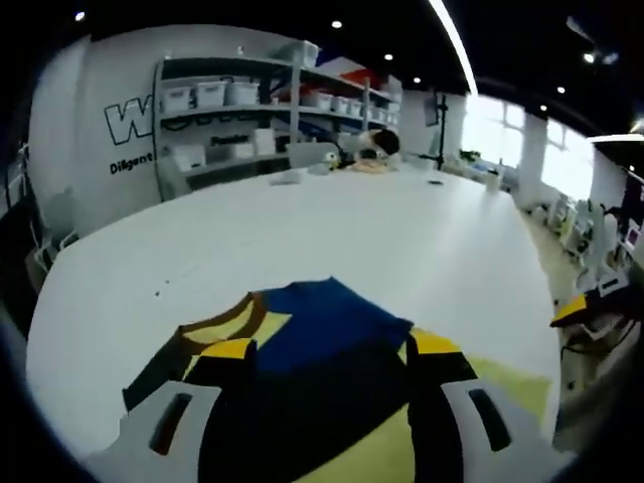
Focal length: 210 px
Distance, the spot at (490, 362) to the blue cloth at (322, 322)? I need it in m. 0.229 metres
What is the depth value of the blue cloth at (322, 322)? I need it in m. 0.249 metres
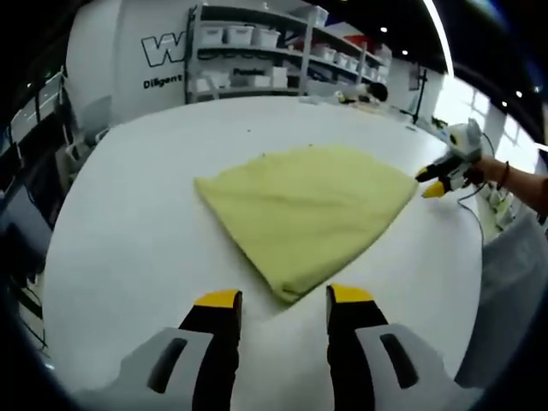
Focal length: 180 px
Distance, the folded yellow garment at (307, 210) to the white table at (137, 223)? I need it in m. 0.215 metres
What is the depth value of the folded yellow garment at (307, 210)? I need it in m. 0.216 metres
